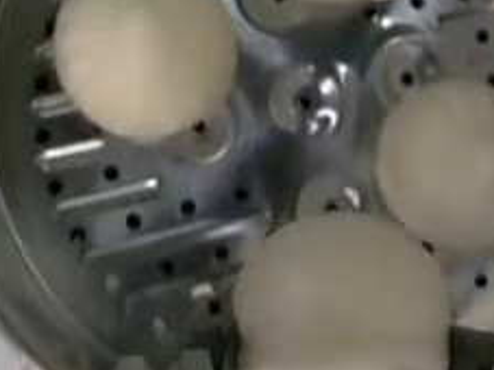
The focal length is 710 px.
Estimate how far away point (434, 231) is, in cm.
30.6
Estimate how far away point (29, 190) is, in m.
0.306
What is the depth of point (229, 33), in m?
0.299
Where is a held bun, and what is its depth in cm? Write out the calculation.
Location: (338, 307)
Edge pixels: (233, 310), (449, 310)
Apparent span = 449 - 233 = 216 px
Physical span ≈ 7.2 cm
Distance from the camera = focal length * physical span / apparent span = 710 * 7.2 / 216 = 23.7 cm
